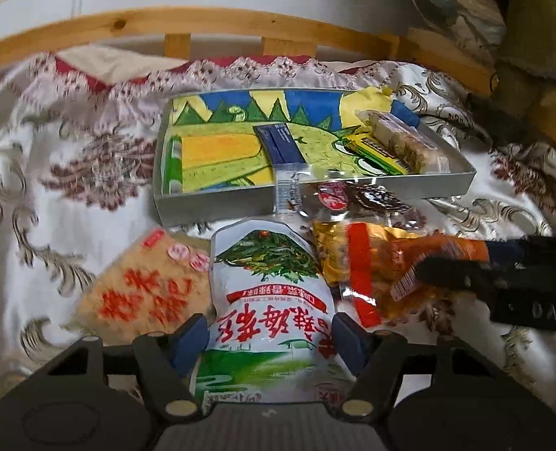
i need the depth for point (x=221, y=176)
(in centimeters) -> Depth: 30.0 cm.
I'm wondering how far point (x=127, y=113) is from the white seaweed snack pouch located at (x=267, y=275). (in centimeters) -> Close to 38.6 cm.
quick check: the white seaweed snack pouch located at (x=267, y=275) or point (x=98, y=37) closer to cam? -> Looks like the white seaweed snack pouch located at (x=267, y=275).
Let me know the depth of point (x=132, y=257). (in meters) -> Looks like 0.184 m.
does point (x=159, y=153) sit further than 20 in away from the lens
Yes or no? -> no
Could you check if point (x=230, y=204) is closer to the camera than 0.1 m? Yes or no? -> no
